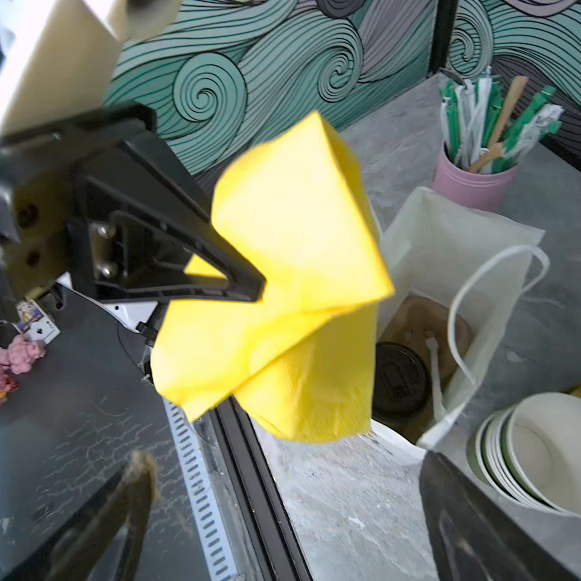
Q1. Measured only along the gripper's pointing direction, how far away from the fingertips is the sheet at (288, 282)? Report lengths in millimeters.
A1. 56 millimeters

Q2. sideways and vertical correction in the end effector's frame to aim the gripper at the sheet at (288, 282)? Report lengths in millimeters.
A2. right by 3 millimeters / up by 31 millimeters

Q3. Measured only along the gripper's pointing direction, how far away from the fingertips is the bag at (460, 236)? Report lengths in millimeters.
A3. 274 millimeters

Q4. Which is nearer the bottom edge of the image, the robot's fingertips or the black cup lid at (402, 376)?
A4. the robot's fingertips

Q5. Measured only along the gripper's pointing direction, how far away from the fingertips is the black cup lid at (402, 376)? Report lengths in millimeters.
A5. 242 millimeters

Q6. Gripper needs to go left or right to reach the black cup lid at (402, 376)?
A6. right

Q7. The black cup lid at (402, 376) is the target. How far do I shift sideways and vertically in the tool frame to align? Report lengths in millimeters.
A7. right by 144 millimeters / down by 173 millimeters

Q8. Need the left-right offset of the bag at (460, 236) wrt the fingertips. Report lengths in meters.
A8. right by 0.190 meters

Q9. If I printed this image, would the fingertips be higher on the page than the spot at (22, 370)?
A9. no

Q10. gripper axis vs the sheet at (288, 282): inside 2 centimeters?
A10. no

